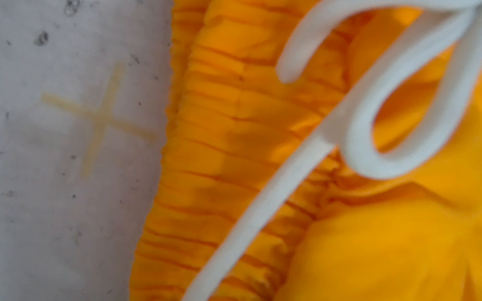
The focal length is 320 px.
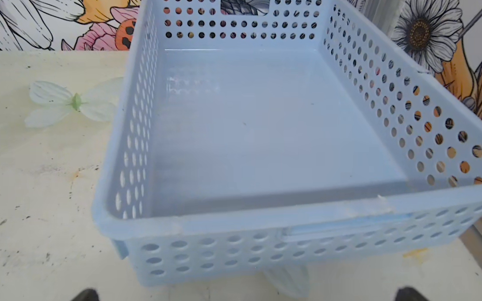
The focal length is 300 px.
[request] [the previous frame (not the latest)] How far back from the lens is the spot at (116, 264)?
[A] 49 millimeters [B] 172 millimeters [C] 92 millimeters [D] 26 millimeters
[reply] [C] 92 millimeters
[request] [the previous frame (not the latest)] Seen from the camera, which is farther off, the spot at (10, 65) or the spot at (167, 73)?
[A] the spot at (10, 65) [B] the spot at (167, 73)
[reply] [B] the spot at (167, 73)
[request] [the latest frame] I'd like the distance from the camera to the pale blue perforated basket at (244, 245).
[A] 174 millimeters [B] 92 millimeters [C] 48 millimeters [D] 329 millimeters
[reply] [A] 174 millimeters
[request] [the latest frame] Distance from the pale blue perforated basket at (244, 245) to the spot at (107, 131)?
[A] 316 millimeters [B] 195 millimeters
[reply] [B] 195 millimeters
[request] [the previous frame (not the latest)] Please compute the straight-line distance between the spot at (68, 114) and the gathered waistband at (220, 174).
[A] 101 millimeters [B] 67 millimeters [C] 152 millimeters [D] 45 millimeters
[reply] [D] 45 millimeters
